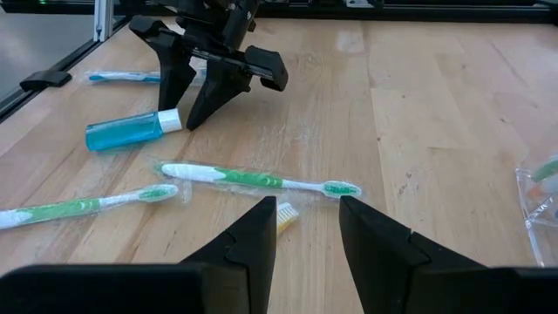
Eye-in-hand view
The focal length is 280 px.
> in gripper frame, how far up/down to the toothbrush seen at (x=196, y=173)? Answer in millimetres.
The gripper should go 44 millimetres down.
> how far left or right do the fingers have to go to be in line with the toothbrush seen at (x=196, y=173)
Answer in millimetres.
From here, 85 millimetres left.
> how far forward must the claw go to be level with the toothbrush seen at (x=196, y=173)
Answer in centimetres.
Approx. 13.2 centimetres.
